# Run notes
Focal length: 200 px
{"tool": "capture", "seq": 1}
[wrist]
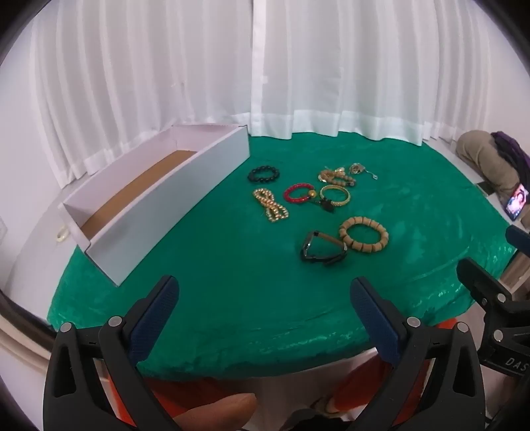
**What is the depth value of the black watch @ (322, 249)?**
31.1 cm

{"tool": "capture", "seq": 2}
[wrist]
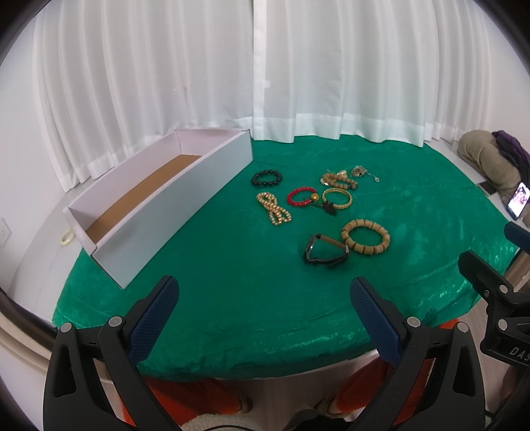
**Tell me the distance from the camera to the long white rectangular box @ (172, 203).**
36.1 cm

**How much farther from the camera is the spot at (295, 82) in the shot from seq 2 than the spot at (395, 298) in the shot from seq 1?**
32.4 cm

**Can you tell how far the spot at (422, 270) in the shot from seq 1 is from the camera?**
25.2 cm

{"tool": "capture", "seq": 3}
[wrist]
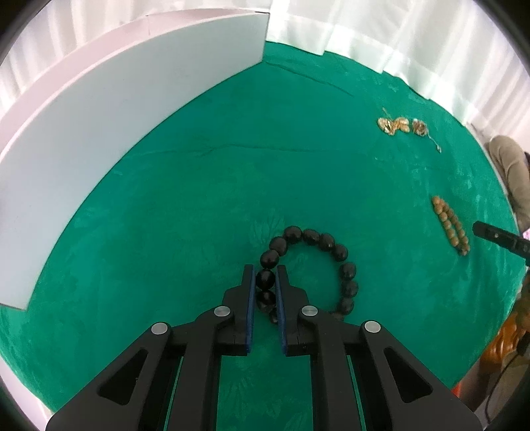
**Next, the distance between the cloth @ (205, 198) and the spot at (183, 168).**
3.9 cm

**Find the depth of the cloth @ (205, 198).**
15.6 cm

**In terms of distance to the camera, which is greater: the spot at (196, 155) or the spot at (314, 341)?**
the spot at (196, 155)

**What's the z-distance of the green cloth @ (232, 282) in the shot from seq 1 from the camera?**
28.3 cm

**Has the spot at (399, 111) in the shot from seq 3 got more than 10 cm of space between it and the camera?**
yes

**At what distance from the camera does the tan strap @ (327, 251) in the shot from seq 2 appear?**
31.7 cm

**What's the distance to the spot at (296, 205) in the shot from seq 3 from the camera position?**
16.3 cm

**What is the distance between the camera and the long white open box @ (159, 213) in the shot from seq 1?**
34.1 cm

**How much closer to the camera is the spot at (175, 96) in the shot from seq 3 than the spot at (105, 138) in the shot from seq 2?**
44.4 cm

